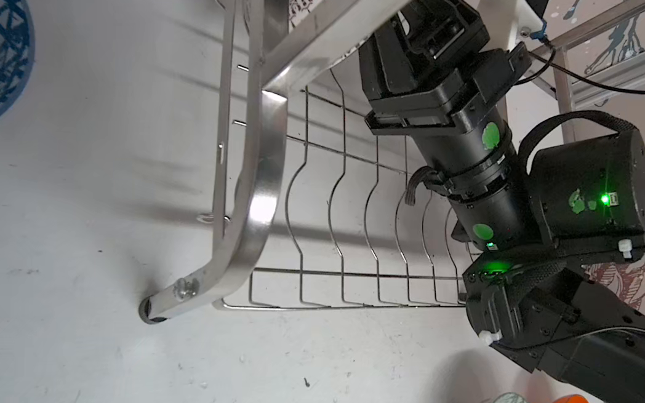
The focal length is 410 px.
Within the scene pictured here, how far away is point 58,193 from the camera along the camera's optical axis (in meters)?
0.262

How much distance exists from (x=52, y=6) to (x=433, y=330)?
1.218 ft

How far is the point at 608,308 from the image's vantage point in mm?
248

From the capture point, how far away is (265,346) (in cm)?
30.6

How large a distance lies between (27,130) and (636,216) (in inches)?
13.24

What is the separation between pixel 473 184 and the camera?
9.96 inches

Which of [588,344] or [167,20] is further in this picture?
[167,20]

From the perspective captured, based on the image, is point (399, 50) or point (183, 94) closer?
point (399, 50)

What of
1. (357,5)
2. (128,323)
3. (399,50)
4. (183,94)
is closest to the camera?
(357,5)

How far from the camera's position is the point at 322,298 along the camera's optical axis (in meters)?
0.341

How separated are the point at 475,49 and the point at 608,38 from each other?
597 millimetres

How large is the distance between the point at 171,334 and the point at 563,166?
257 mm

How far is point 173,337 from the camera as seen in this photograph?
0.275 meters

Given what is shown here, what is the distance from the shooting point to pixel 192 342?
11.02 inches

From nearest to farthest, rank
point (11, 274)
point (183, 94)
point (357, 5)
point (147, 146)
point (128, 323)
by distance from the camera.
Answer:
1. point (357, 5)
2. point (11, 274)
3. point (128, 323)
4. point (147, 146)
5. point (183, 94)

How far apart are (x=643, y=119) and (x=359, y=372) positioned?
2.292 feet

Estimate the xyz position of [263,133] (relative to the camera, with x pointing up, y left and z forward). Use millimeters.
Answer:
(23, 20, 165)

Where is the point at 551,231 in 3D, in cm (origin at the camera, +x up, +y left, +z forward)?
(-1.8, -14.6, 24.1)

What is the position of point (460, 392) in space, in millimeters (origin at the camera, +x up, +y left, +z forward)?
(-188, -146, 408)

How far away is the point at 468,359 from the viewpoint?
42.8 centimetres

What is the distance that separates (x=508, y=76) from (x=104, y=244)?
0.244 m

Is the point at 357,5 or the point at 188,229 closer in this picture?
the point at 357,5

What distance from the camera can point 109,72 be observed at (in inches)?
11.55
